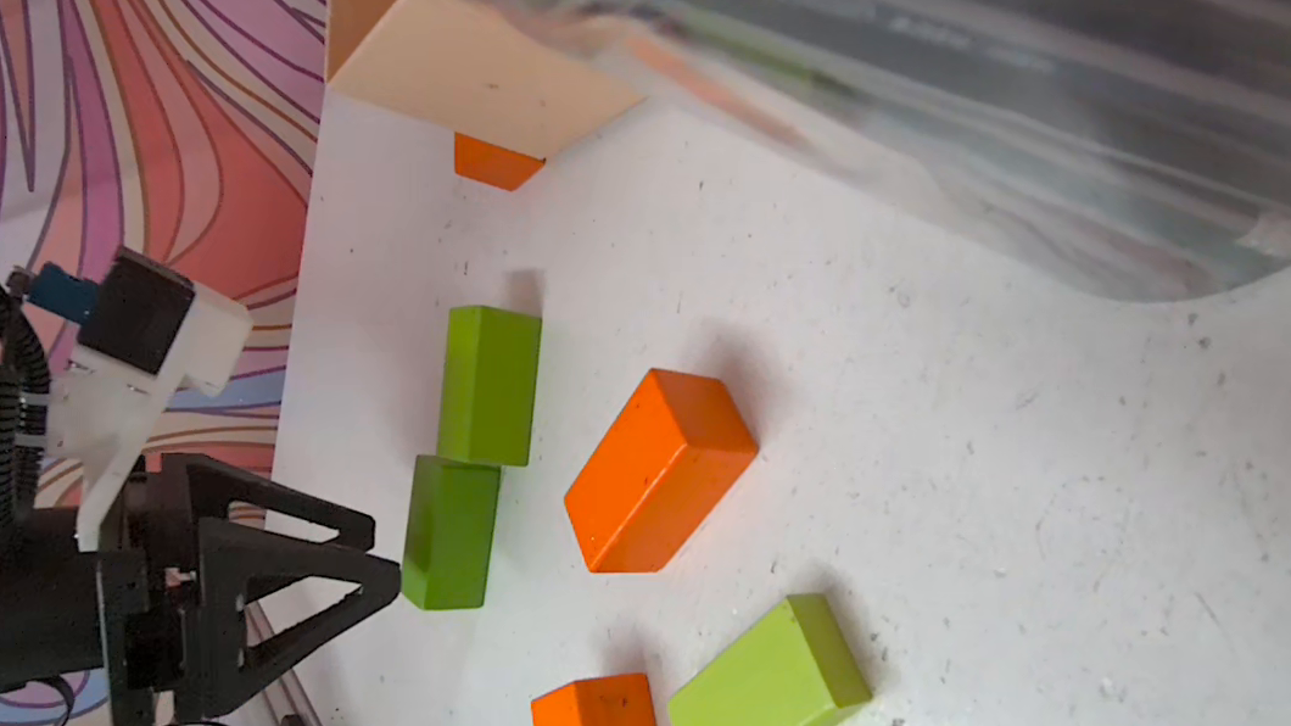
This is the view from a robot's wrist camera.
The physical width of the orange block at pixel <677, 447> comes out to 3.9 cm.
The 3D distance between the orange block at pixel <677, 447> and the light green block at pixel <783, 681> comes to 6.6 cm.
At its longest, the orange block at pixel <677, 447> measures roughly 6.7 cm.
